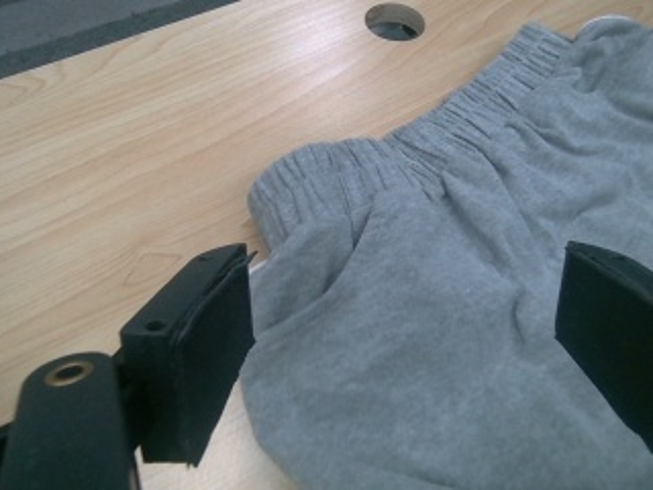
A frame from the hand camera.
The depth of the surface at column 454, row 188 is 26 centimetres.
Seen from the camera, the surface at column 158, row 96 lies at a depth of 31 centimetres.
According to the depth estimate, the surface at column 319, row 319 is 21 centimetres from the camera.
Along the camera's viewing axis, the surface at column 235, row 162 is 28 centimetres out.
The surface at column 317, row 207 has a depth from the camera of 23 centimetres.
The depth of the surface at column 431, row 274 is 22 centimetres.
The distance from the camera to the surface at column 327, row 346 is 21 centimetres.
